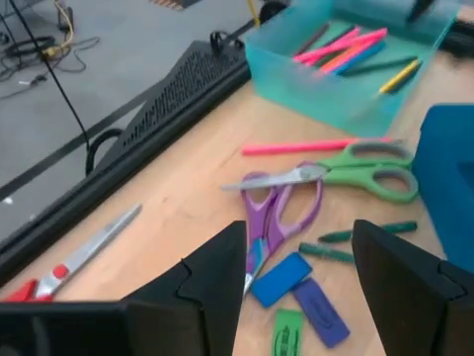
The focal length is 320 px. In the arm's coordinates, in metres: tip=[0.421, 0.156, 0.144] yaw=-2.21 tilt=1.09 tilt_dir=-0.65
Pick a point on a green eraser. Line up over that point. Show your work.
Green eraser: pixel (285, 331)
Going straight down, the gripper lands at: (281, 353)
Error right in the picture ≈ 0.003 m
Error up in the picture ≈ 0.012 m
Picture right, in the arm's axes = (cos(yaw), sin(yaw)) = (cos(-2.21), sin(-2.21)) = (-0.597, -0.803)
Picture up, in the arm's axes = (-sin(yaw), cos(yaw)) = (0.803, -0.597)
Move = error right * picture right + error up * picture up = 0.003 * (-0.597, -0.803) + 0.012 * (0.803, -0.597) = (0.008, -0.010) m
Target = tip + move = (0.421, 0.156) + (0.008, -0.010) = (0.429, 0.146) m
Length of the move = sqrt(0.008^2 + (-0.010)^2) = 0.013 m
Lined up already (within 0.02 m)? 0.013 < 0.02, so yes
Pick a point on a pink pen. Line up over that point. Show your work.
Pink pen: pixel (314, 148)
Going straight down, the gripper lands at: (281, 353)
Error right in the picture ≈ 0.036 m
Error up in the picture ≈ 0.193 m
Picture right, in the arm's axes = (cos(yaw), sin(yaw)) = (cos(-2.21), sin(-2.21)) = (-0.597, -0.803)
Picture up, in the arm's axes = (-sin(yaw), cos(yaw)) = (0.803, -0.597)
Move = error right * picture right + error up * picture up = 0.036 * (-0.597, -0.803) + 0.193 * (0.803, -0.597) = (0.133, -0.144) m
Target = tip + move = (0.421, 0.156) + (0.133, -0.144) = (0.554, 0.012) m
Length of the move = sqrt(0.133^2 + (-0.144)^2) = 0.196 m
Lined up already (within 0.02 m)? 0.196 >= 0.02, so no
